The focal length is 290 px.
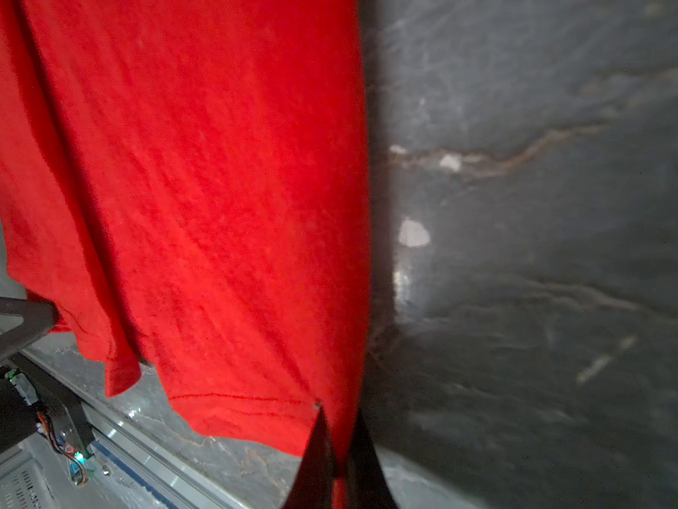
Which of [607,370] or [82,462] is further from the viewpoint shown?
[82,462]

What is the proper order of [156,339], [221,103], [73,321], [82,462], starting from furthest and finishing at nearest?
[82,462] → [73,321] → [156,339] → [221,103]

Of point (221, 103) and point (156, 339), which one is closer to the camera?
point (221, 103)

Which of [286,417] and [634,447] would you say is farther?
[286,417]

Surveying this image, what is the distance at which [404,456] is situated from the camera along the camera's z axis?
0.092 meters

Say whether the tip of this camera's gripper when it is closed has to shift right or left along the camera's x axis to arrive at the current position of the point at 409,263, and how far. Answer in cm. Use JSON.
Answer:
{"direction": "right", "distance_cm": 1.8}

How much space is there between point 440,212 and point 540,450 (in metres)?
0.061

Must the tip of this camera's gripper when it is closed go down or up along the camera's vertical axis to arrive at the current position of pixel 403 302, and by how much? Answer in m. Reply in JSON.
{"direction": "up", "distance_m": 0.039}

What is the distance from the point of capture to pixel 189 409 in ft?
0.480

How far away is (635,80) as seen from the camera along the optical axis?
0.044 m

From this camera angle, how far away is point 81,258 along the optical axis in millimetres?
139

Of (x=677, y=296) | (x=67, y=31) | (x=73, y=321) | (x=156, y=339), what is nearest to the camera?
(x=677, y=296)

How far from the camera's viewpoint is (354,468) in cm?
6.6

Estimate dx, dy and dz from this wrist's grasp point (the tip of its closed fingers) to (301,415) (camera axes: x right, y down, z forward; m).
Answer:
(-0.014, 0.004, 0.009)

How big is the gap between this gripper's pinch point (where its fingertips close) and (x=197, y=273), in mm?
67

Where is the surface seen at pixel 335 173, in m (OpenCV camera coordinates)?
(-0.001, -0.018, 0.069)

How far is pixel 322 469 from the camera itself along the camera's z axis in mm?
66

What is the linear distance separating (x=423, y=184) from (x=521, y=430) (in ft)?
0.203

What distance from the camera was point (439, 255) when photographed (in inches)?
2.63

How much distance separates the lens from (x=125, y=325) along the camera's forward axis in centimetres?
15.0

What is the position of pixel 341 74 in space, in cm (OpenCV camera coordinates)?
(0.1, -3.6, 6.2)

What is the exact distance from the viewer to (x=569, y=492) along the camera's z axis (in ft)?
0.227

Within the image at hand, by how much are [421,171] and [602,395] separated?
2.30 inches

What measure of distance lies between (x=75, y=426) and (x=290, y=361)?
0.310 meters

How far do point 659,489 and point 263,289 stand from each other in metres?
0.102

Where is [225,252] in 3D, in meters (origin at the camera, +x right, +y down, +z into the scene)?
(-0.036, -0.001, 0.090)

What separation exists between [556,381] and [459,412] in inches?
0.99
